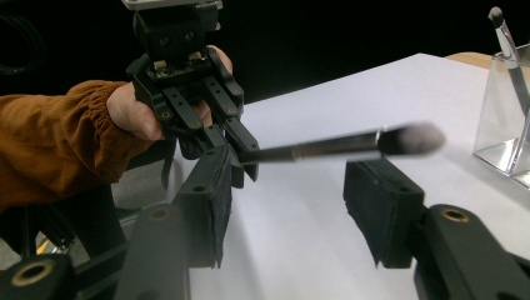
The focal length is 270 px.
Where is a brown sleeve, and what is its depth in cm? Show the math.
Position in the image: (66, 151)
Opposite edges: (62, 95), (78, 191)
Size in the image = sqrt((78 - 62)^2 + (191 - 95)^2) = 97 px
Real size ≈ 10.6 cm
Distance from the camera = focal length * real size / size in the image = 270 * 10.6 / 97 = 29.5 cm
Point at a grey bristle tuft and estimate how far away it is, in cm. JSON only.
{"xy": [495, 16], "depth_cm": 19.3}
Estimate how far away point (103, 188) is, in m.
0.42
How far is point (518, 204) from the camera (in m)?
0.21
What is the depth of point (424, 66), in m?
0.48
